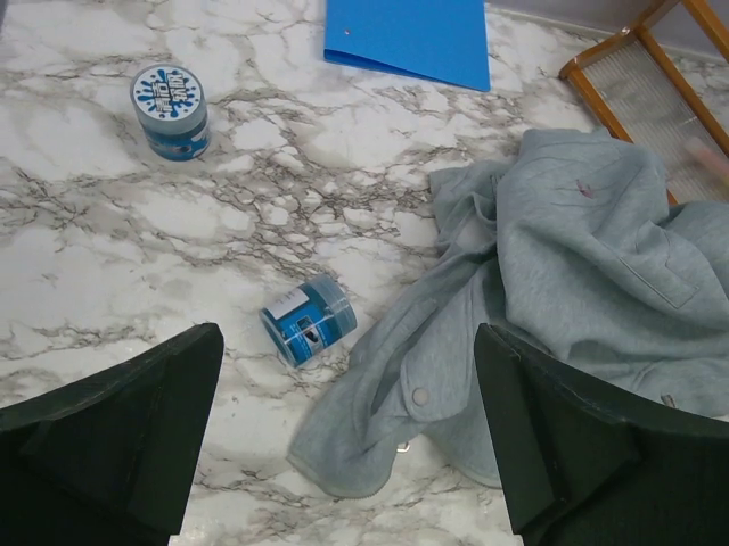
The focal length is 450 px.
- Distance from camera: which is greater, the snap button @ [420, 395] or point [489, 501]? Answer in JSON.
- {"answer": "point [489, 501]"}
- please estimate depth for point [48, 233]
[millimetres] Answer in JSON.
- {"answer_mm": 420}
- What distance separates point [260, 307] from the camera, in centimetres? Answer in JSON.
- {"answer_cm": 45.2}
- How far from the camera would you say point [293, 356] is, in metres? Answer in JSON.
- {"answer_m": 0.397}
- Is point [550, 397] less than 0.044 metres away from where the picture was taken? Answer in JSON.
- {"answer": false}
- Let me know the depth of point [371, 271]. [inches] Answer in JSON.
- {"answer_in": 19.3}
